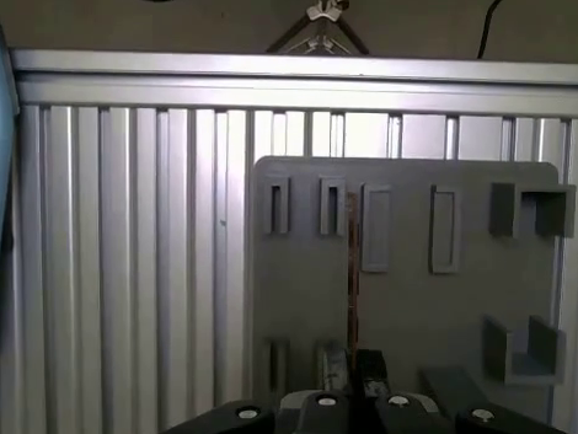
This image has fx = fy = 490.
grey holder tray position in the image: (x=408, y=310)
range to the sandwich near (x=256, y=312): sandwich not visible
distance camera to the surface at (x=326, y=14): 785 mm
